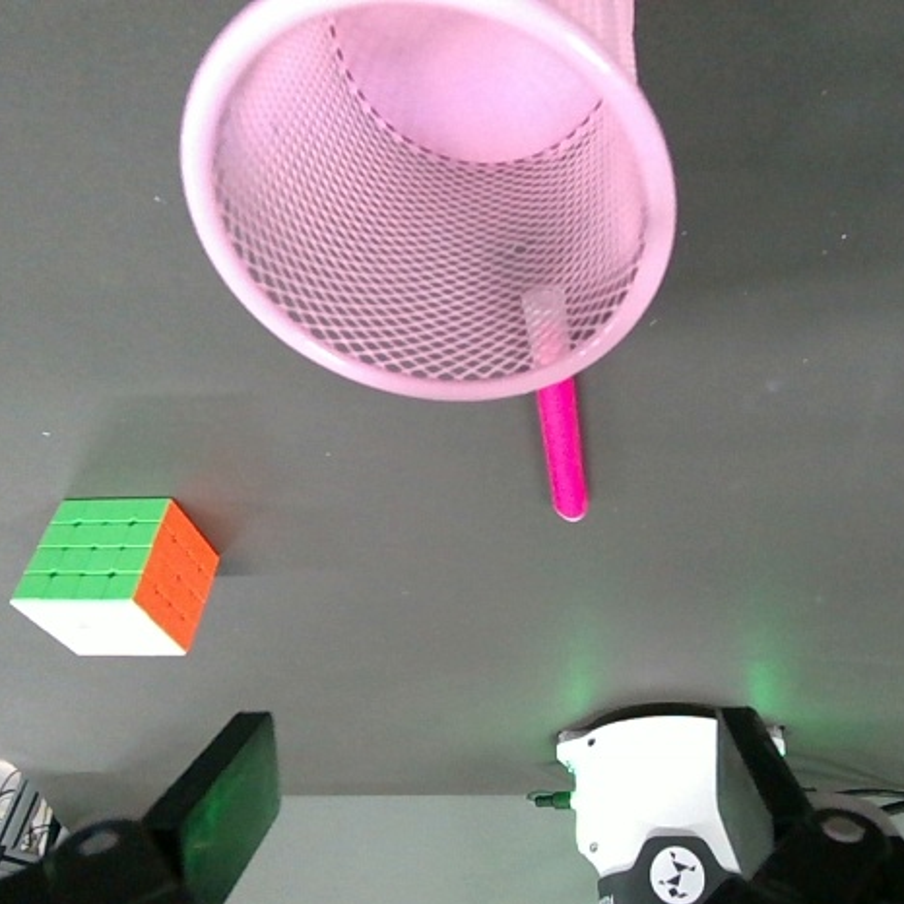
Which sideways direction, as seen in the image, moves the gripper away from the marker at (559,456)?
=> Left
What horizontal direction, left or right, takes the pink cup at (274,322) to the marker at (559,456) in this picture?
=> Right
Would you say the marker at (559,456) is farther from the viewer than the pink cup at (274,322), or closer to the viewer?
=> Farther
